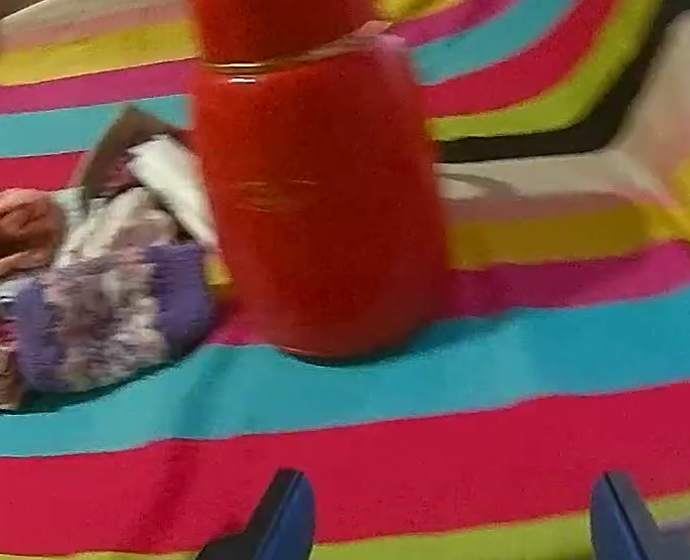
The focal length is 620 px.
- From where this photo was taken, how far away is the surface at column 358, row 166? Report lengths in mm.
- 278 mm
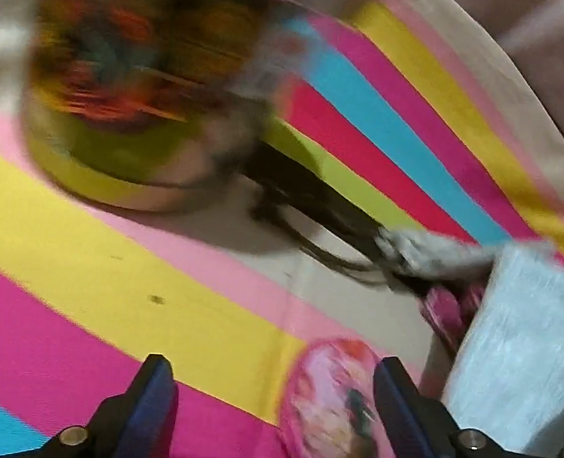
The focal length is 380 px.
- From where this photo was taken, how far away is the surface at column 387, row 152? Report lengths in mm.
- 368 mm
